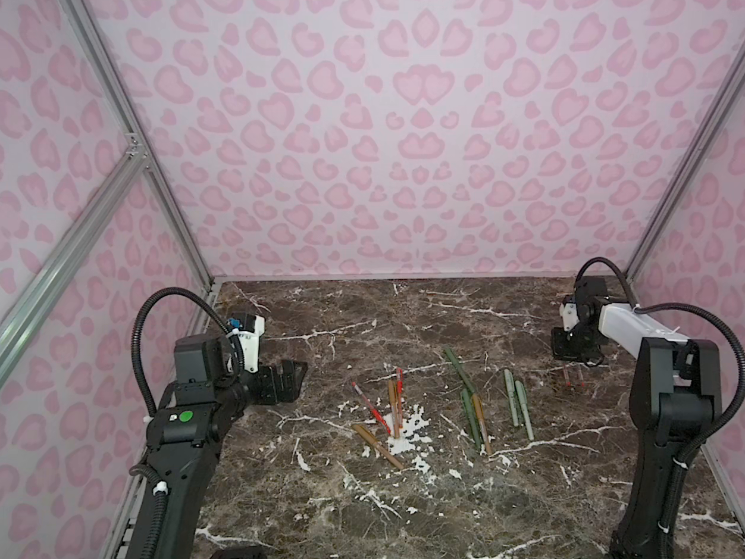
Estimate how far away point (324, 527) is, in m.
0.825
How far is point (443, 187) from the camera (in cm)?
106.3
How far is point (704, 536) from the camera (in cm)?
81.1
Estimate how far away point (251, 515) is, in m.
0.836
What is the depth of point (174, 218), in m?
1.079
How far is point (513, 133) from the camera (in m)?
0.962
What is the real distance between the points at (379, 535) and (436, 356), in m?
0.415
